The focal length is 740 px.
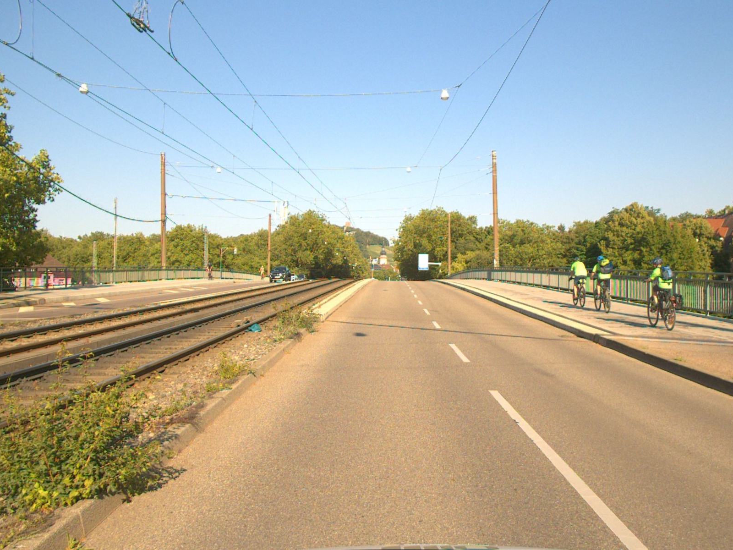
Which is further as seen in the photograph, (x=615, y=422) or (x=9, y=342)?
(x=9, y=342)

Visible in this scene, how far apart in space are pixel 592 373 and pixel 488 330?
7.25m

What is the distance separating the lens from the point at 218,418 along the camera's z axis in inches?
306

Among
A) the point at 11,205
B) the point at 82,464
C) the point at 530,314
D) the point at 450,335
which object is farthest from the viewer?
the point at 11,205

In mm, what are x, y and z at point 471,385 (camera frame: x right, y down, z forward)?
(1435, 1432, 10048)

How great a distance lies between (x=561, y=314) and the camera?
71.6 ft

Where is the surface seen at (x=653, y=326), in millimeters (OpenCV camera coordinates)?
(6933, 1172, 17567)

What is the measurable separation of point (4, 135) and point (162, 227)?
3396 centimetres

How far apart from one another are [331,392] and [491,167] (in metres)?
60.5

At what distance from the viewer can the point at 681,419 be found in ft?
25.7

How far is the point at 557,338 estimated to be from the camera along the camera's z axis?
54.8ft

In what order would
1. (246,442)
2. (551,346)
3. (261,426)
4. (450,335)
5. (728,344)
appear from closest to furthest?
(246,442) < (261,426) < (728,344) < (551,346) < (450,335)

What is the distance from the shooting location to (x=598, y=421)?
7.60 metres

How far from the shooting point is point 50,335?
17.3 meters

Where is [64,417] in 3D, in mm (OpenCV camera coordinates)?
(-1882, 846, 4721)

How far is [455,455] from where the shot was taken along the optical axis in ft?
20.7

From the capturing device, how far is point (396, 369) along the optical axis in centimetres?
1158

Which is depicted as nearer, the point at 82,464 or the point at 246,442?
the point at 82,464

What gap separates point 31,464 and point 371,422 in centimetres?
366

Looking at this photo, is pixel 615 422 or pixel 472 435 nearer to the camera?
pixel 472 435

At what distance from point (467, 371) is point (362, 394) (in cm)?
259

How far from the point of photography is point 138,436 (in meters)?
5.31

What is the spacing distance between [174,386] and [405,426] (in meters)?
3.31
